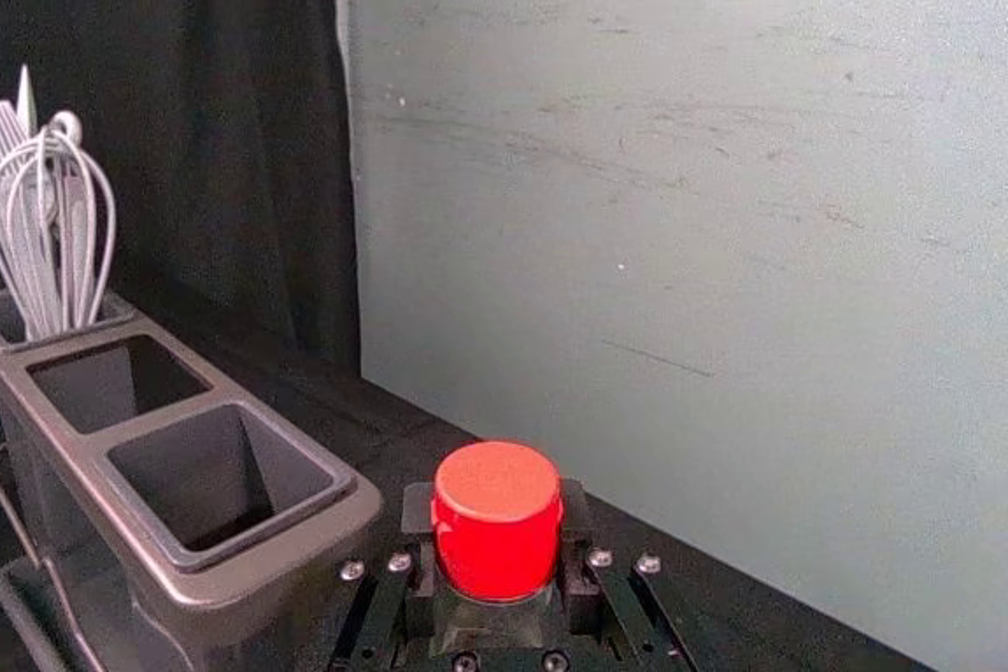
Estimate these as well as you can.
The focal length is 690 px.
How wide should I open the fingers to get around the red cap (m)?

~0.025 m

